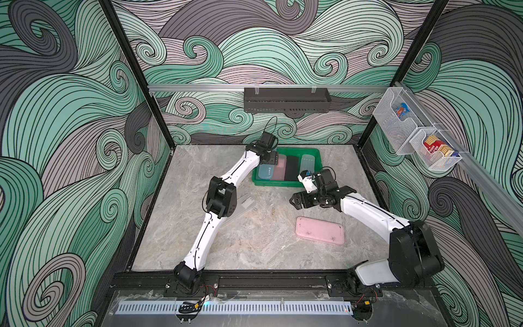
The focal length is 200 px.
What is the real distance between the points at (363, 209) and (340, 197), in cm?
7.7
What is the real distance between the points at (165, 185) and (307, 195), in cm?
73.4
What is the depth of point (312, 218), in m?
0.92
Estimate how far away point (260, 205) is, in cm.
97.2
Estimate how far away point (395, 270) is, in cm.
46.2
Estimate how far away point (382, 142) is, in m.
1.07
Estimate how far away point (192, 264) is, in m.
0.65
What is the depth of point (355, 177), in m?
1.09
